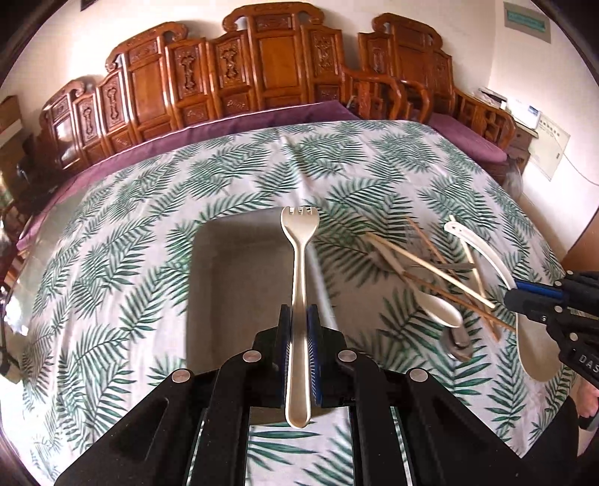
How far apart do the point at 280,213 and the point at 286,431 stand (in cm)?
22.3

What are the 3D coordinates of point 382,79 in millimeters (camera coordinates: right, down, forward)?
(307, -648, 630)

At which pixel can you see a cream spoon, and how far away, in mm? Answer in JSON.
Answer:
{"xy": [442, 310], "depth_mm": 211}

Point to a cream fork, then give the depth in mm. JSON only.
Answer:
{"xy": [300, 239], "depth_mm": 156}

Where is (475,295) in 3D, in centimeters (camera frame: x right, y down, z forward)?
(22.3, 5.2, 22.5)

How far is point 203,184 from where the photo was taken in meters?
0.391

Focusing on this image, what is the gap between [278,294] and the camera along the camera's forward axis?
0.803ft

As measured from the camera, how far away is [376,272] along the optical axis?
25.9 cm

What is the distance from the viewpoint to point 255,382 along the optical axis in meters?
0.072

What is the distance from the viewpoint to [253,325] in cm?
22.4

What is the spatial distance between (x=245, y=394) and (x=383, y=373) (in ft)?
0.154

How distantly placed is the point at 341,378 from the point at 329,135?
21.46 inches

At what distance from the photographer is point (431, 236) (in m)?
0.293

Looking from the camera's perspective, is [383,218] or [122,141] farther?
[122,141]

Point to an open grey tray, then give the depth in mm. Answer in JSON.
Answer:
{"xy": [232, 269], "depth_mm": 265}

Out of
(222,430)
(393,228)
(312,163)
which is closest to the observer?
(222,430)

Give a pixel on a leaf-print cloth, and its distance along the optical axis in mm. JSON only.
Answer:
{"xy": [131, 232], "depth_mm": 323}

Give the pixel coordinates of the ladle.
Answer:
(488, 250)

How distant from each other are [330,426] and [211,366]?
124 mm

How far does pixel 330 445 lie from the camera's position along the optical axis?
0.149 m

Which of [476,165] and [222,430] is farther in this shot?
[476,165]

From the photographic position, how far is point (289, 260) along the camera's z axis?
27.0 cm
